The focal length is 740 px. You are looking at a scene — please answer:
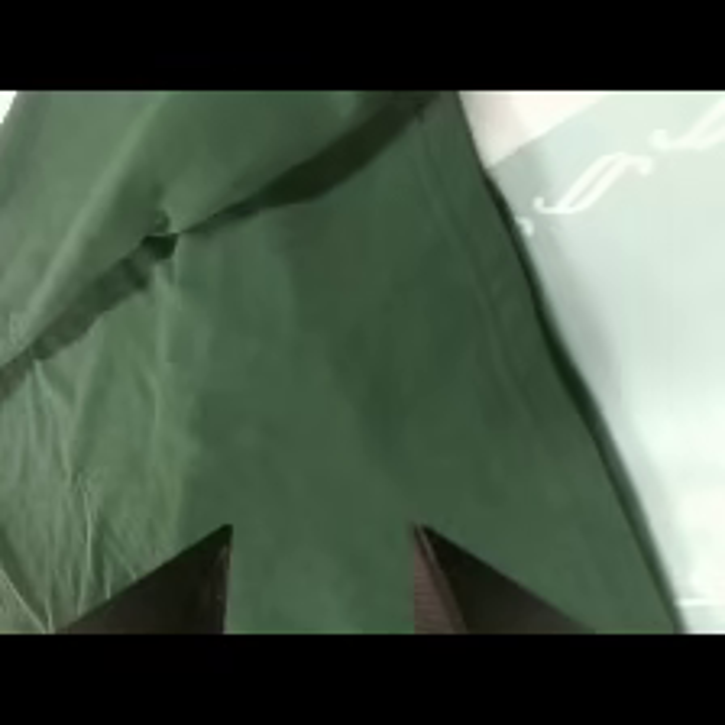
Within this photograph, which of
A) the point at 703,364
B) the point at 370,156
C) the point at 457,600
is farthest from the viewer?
the point at 370,156

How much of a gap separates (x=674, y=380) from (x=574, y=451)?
0.120ft

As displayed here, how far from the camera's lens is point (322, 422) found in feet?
0.878

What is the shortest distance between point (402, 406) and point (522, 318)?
2.00 inches

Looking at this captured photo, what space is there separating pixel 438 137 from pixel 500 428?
0.302 feet

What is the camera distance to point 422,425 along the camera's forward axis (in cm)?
24.8

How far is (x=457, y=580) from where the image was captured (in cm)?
15.6

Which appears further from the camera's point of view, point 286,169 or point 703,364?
point 286,169

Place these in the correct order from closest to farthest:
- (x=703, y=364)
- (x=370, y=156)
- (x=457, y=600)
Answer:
(x=457, y=600)
(x=703, y=364)
(x=370, y=156)

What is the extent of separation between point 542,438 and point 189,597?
124mm

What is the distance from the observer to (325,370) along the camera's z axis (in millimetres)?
263

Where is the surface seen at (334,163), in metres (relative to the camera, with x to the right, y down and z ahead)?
(0.007, -0.080, 0.248)

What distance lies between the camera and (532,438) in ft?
0.749

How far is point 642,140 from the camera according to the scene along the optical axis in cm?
18.6

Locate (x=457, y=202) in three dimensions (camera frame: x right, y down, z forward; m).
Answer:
(0.044, -0.062, 0.227)

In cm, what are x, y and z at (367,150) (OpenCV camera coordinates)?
(1.7, -8.2, 24.1)

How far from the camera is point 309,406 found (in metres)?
0.269

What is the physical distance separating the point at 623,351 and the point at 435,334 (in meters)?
0.060

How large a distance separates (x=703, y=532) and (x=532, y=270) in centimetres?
8.6

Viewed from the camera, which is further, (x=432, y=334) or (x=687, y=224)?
(x=432, y=334)

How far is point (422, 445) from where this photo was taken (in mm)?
249

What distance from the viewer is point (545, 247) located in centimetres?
21.2

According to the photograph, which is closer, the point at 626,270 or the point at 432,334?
the point at 626,270
